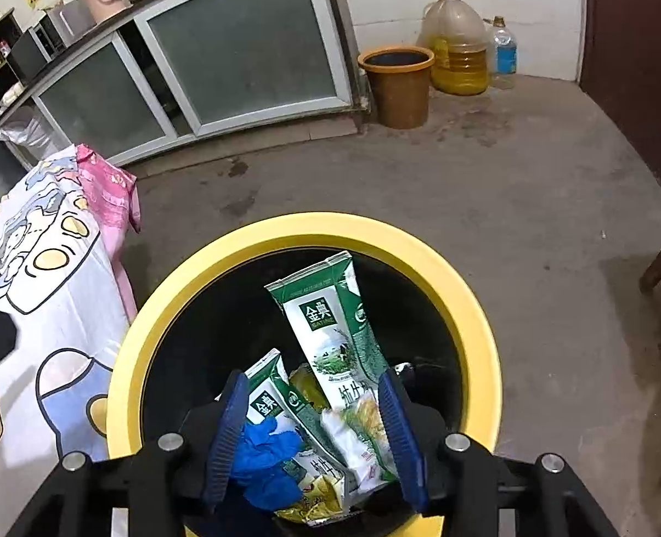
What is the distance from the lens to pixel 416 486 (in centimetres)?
6.4

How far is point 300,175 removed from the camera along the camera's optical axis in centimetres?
109.5

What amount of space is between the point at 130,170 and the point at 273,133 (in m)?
0.734

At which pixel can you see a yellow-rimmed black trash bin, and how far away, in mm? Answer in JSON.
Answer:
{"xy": [479, 317], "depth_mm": 185}

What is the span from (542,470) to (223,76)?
1.242 m

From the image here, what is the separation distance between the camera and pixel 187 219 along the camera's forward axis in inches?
43.32

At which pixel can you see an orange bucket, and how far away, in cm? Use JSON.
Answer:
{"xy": [396, 83], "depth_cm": 99.3}

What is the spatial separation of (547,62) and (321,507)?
1.924m

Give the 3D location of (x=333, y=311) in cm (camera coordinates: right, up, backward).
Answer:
(0.3, -3.5, -27.1)

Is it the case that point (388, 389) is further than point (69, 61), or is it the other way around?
point (69, 61)

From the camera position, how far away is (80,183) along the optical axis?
1.530 feet

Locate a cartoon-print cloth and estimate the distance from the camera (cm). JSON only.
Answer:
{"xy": [40, 275], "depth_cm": 26.5}

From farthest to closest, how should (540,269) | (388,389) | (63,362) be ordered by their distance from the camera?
1. (540,269)
2. (63,362)
3. (388,389)

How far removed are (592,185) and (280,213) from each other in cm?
103.7

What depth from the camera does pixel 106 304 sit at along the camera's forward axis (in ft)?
1.043

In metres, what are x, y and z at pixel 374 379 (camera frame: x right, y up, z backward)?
(0.038, -0.095, -0.276)

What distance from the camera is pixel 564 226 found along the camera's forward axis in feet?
2.534

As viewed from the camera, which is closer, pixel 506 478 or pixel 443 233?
pixel 506 478

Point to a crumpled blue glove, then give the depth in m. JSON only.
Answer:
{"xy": [265, 456], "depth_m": 0.267}

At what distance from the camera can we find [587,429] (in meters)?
0.481

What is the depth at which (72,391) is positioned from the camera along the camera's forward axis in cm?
19.6
